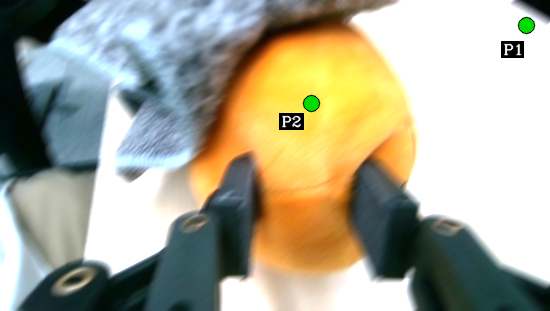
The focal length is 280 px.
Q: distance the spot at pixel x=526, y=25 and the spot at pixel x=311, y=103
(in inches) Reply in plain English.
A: The estimated distance from the spot at pixel x=311, y=103 to the spot at pixel x=526, y=25 is 20.4 in.
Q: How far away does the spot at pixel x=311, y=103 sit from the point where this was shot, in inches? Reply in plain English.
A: The spot at pixel x=311, y=103 sits 3.3 in from the camera.
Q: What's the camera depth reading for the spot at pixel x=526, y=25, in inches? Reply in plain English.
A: The spot at pixel x=526, y=25 lies at roughly 16.3 in from the camera.
